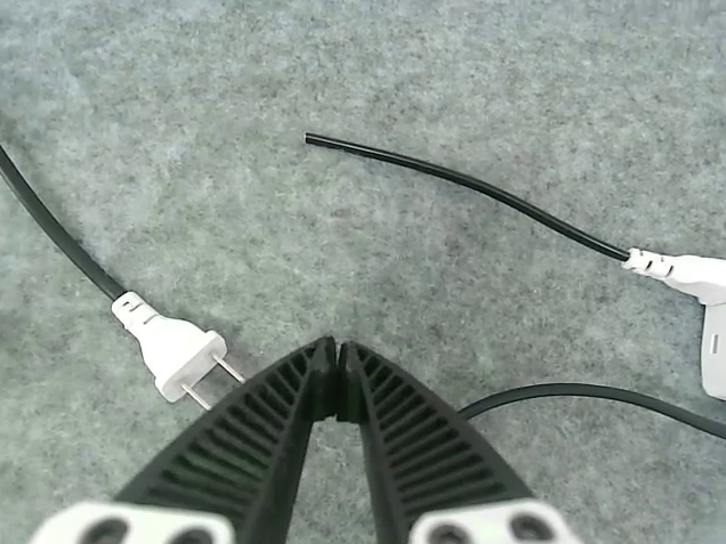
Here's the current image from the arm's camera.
extra depth of the spot at pixel column 621, row 441 over the spot at pixel column 551, row 526: 11 centimeters
extra depth of the corded white connector at column 671, row 268 over the spot at pixel column 202, row 471: 11 centimeters
extra depth of the spot at pixel column 66, row 68 over the spot at pixel column 639, row 529: 3 centimeters
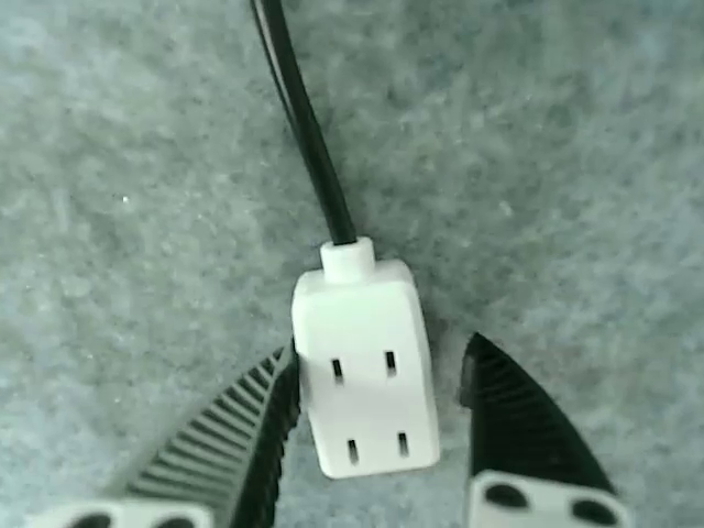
extra depth of the spot at pixel column 351, row 440 over the spot at pixel column 183, row 506: 5 centimeters
extra depth of the spot at pixel column 295, row 505 over the outlet block at column 363, row 385: 6 centimeters
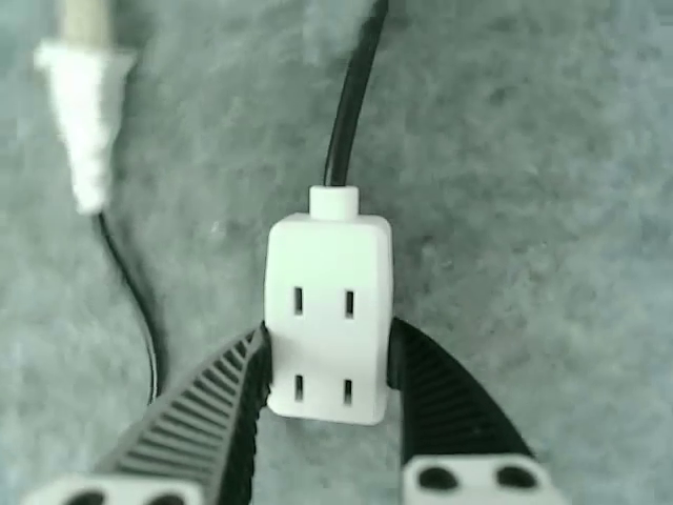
extra depth of the spot at pixel column 484, row 254 over the spot at pixel column 308, row 328: 3 centimeters
